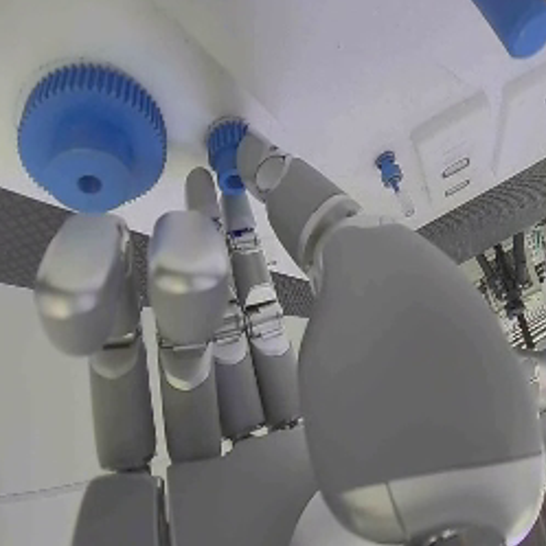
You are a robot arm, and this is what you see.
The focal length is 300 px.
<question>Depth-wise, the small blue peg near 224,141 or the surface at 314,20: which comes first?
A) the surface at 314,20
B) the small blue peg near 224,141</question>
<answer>A) the surface at 314,20</answer>
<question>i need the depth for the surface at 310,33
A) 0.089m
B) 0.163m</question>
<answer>A) 0.089m</answer>
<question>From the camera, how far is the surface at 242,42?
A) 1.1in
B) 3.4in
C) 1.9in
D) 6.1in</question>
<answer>B) 3.4in</answer>
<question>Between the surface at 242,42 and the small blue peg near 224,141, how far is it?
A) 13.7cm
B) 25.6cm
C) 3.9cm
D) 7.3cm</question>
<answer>C) 3.9cm</answer>
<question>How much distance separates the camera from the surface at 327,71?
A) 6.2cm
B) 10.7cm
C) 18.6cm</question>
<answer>B) 10.7cm</answer>
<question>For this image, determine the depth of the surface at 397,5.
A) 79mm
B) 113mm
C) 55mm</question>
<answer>A) 79mm</answer>
